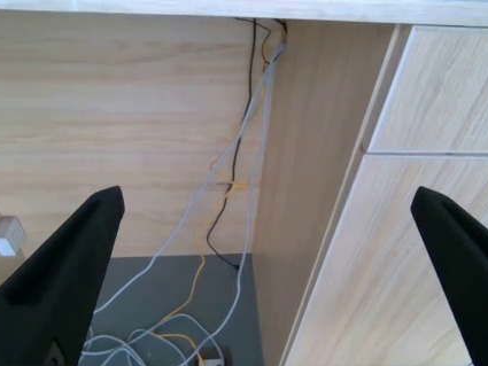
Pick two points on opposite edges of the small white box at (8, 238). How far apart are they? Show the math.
Actual size ≈ 10.8 cm
Endpoints: (1, 254), (17, 218)
Size in pixels = √((17 - 1)² + (254 - 218)²) = 39 px
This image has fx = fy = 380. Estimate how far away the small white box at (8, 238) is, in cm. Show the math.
Distance from the camera = focal length · actual size / size in pixels = 380 · 10.8 / 39 = 105.2 cm
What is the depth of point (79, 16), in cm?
74.4
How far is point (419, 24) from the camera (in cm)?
30.0
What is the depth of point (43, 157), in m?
0.96
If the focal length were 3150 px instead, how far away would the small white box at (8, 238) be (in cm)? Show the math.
Distance from the camera = focal length · actual size / size in pixels = 3150 · 10.8 / 39 = 872.3 cm
